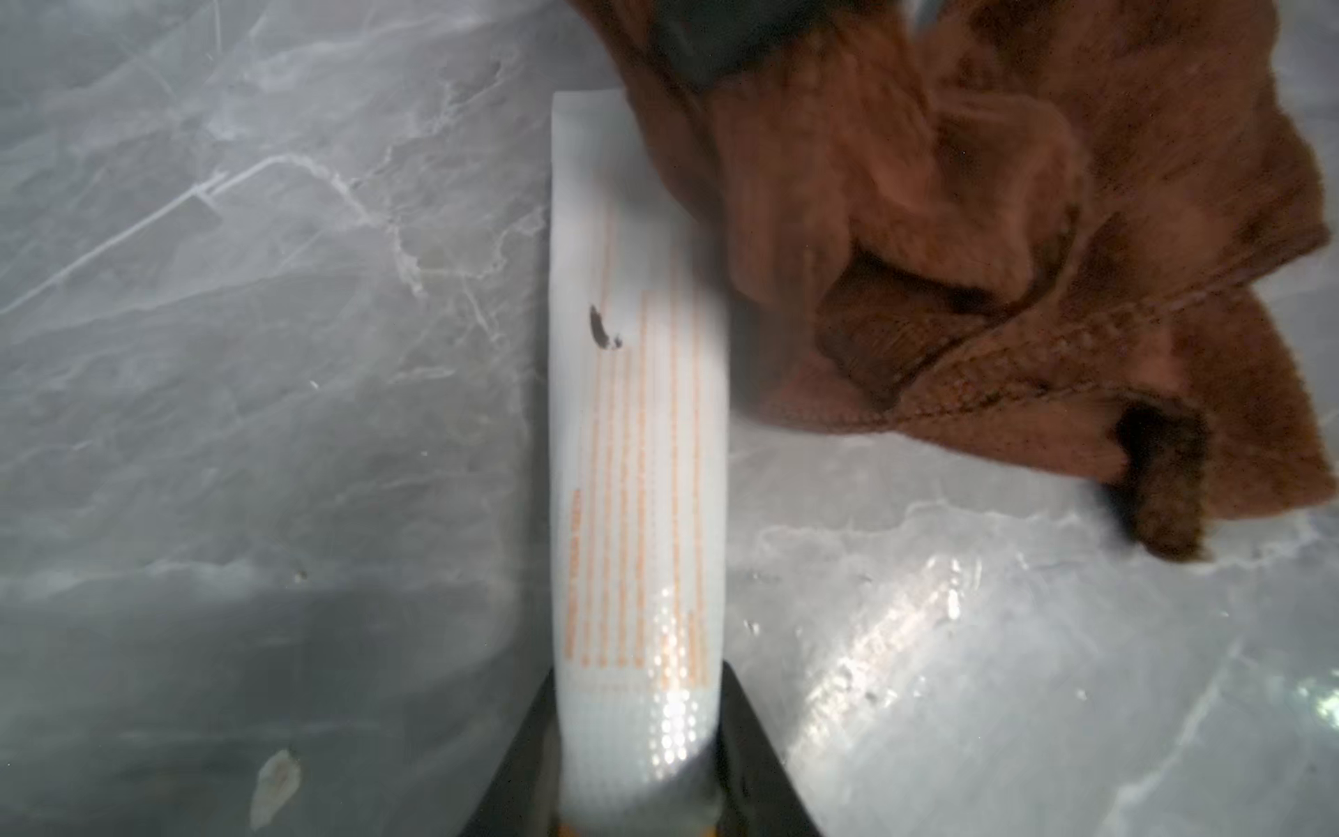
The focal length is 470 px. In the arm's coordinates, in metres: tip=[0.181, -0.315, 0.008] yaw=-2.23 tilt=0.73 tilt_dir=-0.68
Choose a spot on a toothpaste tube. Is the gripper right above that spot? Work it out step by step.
Toothpaste tube: pixel (637, 471)
Going straight down, the gripper lands at: (652, 684)
Gap right in the image ≈ -0.003 m
Gap up in the image ≈ 0.038 m
Image right, in the arm's axes = (cos(yaw), sin(yaw)) = (cos(-2.23), sin(-2.23)) = (-0.612, -0.790)
Image up, in the arm's axes = (-sin(yaw), cos(yaw)) = (0.790, -0.612)
Move = gap right × image right + gap up × image up = -0.003 × (-0.612, -0.790) + 0.038 × (0.790, -0.612) = (0.032, -0.021) m
Goal = tip + move = (0.181, -0.315) + (0.032, -0.021) = (0.213, -0.336) m
Length of the move = √(0.032² + (-0.021)²) = 0.038 m
Lined up (within 0.02 m)? 0.038 ≥ 0.02, so no
